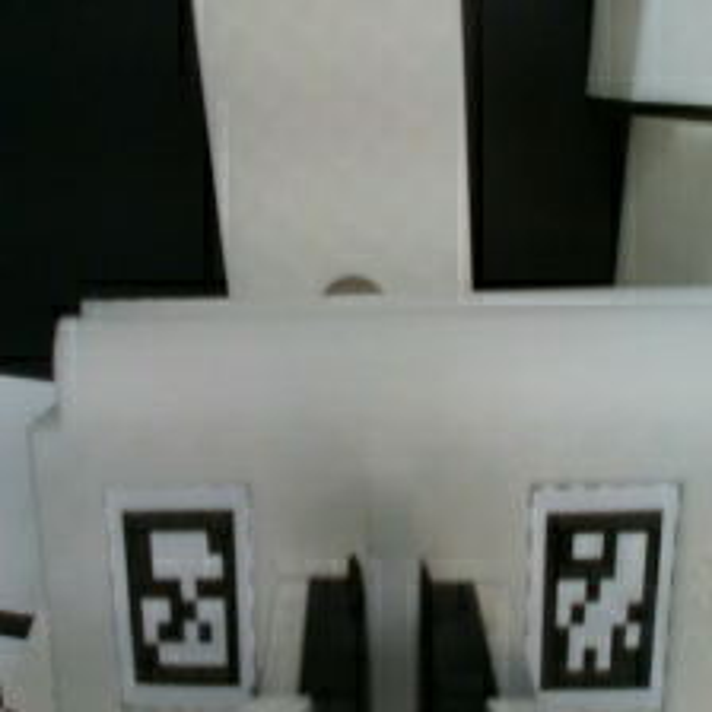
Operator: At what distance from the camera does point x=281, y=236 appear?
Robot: It's roughly 11.9 centimeters from the lens.
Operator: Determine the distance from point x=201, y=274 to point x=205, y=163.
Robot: It's about 1.9 centimeters.
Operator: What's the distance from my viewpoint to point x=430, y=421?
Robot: Its depth is about 7.4 centimeters.
